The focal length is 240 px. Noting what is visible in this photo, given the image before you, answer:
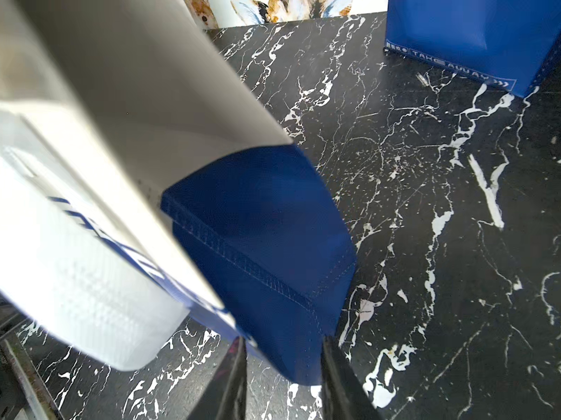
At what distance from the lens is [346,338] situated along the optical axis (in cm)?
21.2

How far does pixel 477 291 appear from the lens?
0.195 m

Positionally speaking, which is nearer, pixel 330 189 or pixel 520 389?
pixel 520 389

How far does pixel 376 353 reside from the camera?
200 millimetres

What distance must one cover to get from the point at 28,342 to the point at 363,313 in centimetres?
47.3

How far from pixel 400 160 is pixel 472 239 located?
0.105 m

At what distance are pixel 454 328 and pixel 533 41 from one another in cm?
25.9

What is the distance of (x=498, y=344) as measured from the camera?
0.579ft

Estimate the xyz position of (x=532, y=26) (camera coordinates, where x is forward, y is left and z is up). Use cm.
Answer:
(21.4, -23.2, 15.8)

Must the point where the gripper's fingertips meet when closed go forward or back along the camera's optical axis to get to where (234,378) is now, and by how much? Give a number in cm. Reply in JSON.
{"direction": "back", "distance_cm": 2.5}

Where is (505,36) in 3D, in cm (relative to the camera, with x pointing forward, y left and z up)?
(23.2, -22.4, 16.2)

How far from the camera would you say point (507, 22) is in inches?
8.86

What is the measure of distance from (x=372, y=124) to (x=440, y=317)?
220 millimetres

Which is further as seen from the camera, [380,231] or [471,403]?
[380,231]

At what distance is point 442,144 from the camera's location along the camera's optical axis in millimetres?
263

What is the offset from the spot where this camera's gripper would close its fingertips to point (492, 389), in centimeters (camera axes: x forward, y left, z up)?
(7.3, -15.3, -7.1)

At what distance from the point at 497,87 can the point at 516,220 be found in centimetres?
15.5

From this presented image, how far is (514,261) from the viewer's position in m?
0.195

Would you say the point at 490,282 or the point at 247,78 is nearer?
the point at 490,282

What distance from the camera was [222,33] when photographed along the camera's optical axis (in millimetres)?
581

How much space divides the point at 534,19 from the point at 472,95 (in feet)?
0.245

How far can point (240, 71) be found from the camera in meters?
0.475

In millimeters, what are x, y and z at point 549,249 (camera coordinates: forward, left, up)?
(191, -224, -31)

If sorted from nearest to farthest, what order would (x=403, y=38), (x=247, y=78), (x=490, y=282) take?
(x=490, y=282) < (x=403, y=38) < (x=247, y=78)

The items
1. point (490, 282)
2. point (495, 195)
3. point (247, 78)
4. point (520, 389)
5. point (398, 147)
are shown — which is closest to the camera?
point (520, 389)

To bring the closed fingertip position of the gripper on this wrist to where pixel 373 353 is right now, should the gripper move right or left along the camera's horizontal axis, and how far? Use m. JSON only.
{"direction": "right", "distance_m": 0.078}

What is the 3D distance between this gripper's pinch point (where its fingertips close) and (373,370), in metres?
0.147
